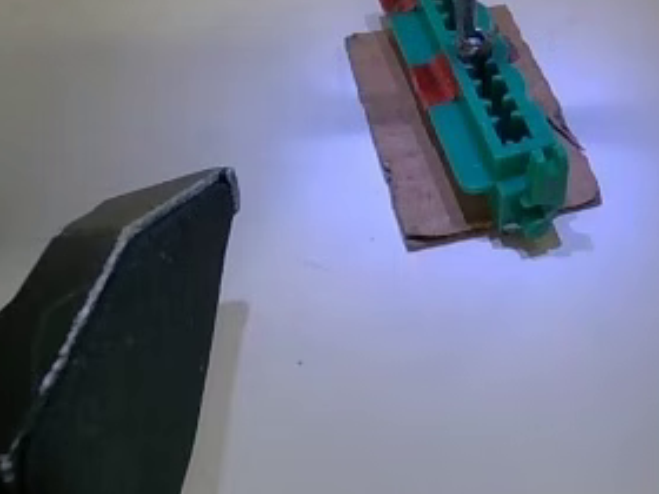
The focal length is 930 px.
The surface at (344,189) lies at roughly 124 mm from the camera.
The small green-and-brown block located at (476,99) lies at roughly 118 mm from the camera.
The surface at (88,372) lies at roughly 71 mm from the camera.
